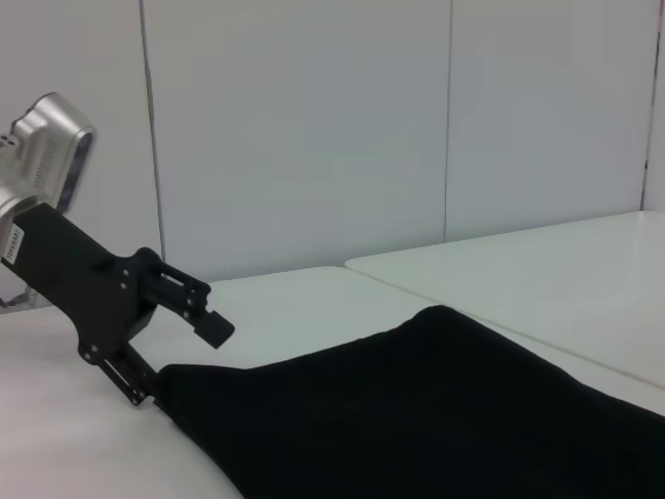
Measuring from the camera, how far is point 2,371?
56.3 centimetres

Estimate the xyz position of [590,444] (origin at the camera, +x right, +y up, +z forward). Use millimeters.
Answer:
(151, -114, 415)

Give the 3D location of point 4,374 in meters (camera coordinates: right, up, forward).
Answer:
(-0.251, -0.096, 0.557)

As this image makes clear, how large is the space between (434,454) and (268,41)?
0.544 metres

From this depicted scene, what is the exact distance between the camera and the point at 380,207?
925mm

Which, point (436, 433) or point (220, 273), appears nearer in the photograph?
point (436, 433)

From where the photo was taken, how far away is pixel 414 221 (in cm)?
95.8

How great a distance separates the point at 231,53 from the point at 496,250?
1.371 feet

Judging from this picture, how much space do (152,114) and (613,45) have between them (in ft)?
2.297

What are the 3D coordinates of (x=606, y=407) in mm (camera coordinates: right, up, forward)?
(179, -103, 462)

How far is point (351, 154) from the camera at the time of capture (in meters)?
0.885

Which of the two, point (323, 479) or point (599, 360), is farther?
point (599, 360)

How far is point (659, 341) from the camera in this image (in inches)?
23.07

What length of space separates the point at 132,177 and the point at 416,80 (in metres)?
0.375

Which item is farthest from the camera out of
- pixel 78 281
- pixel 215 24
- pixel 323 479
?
pixel 215 24

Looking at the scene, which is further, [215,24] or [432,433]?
[215,24]

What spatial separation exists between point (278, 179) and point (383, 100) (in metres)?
0.170

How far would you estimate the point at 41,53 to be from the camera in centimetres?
69.4

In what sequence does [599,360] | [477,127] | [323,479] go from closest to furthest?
[323,479]
[599,360]
[477,127]

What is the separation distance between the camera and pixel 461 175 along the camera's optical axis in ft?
3.215

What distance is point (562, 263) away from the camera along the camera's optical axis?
2.814ft

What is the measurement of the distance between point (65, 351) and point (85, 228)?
0.181 metres

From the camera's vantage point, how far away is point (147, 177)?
0.768 metres
